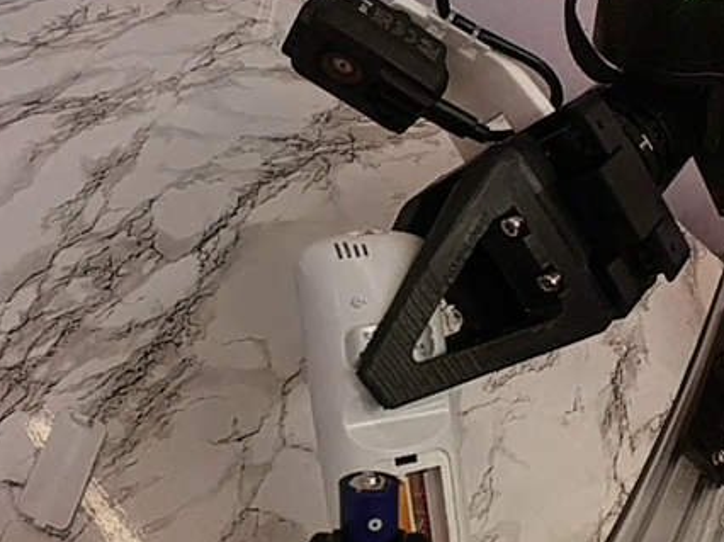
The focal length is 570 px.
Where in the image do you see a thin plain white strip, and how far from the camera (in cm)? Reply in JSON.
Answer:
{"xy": [62, 471], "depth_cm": 24.5}

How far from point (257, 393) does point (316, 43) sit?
19.5cm

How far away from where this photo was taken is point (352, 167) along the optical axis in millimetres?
443

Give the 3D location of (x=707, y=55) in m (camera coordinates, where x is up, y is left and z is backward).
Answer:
(0.079, -0.128, -0.175)

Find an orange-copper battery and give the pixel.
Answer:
(408, 508)

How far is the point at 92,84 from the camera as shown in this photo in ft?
1.397

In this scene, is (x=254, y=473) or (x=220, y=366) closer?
(x=254, y=473)

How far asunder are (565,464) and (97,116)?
415mm

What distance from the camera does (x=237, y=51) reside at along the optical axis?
1.654ft

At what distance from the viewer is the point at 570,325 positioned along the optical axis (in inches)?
6.60

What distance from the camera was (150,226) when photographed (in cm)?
35.4

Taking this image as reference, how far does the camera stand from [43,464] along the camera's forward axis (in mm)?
243

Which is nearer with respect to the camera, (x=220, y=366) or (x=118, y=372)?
(x=118, y=372)

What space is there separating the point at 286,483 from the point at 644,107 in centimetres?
24.3

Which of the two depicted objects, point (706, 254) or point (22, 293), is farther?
point (706, 254)

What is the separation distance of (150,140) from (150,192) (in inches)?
2.20

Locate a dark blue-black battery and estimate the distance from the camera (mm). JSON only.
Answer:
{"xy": [371, 519], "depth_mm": 86}

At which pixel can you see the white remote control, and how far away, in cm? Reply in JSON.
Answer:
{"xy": [350, 333], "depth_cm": 16.3}

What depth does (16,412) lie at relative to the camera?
0.256 metres

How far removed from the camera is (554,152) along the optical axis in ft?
0.564

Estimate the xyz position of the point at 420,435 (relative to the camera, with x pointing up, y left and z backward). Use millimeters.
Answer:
(-49, -17, -165)
